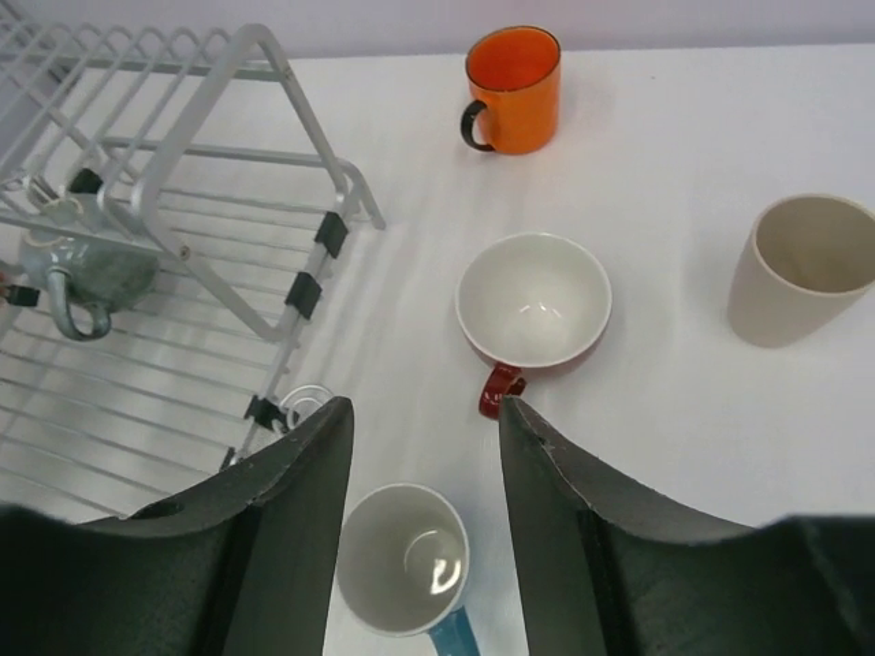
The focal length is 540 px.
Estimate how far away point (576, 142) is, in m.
0.543
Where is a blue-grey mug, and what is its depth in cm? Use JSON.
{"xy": [405, 552], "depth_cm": 37.7}
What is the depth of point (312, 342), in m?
0.496
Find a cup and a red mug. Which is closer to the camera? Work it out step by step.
Cup: at (512, 67), depth ~ 53.4 cm
Red mug: at (533, 297), depth ~ 44.4 cm
Comparison: 44.4 < 53.4
Closer to the camera: red mug
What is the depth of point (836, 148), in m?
0.484
